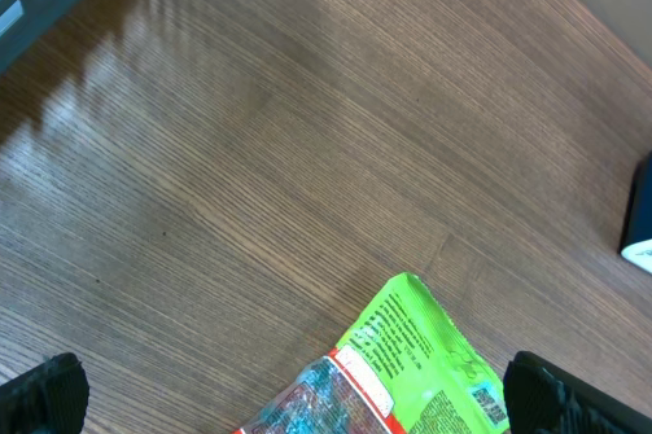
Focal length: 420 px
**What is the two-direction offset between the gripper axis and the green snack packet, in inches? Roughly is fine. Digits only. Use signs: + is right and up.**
+2, -5

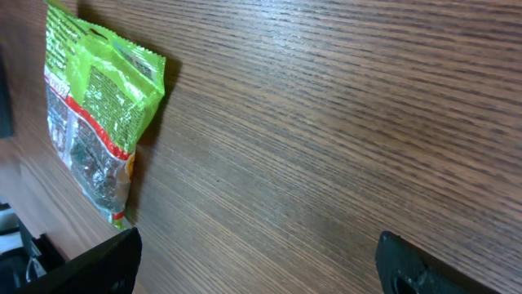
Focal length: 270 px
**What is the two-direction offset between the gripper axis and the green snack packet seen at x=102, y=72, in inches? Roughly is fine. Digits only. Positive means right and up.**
-5, +2

